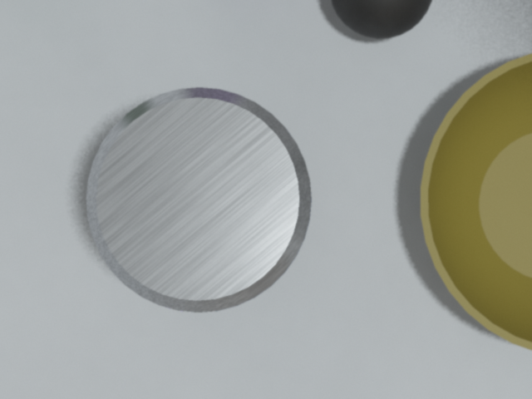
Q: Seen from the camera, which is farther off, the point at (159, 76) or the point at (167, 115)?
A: point at (159, 76)
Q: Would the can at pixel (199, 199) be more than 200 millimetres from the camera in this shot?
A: yes
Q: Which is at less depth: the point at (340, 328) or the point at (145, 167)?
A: point at (145, 167)
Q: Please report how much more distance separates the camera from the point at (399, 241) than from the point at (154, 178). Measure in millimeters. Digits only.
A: 107
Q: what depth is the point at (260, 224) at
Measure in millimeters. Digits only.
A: 365
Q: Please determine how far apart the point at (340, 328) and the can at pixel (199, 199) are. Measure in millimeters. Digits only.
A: 130
